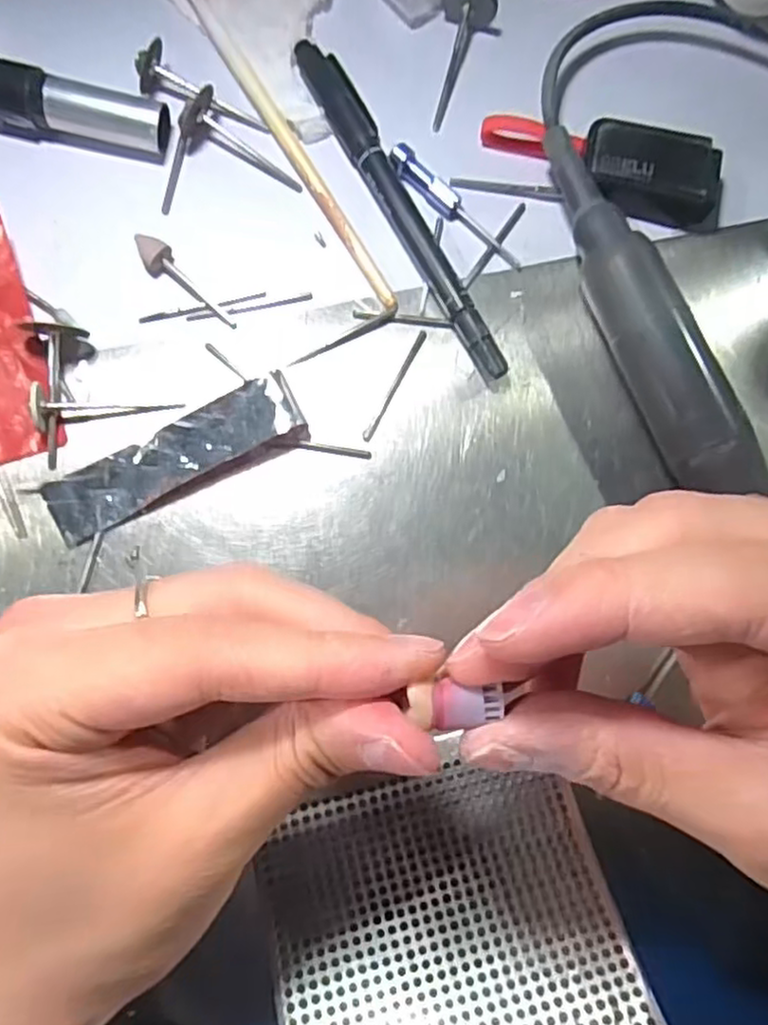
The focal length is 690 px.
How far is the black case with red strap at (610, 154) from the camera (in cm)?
25.2
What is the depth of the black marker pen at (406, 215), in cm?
24.5
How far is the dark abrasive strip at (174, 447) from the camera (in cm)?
22.5
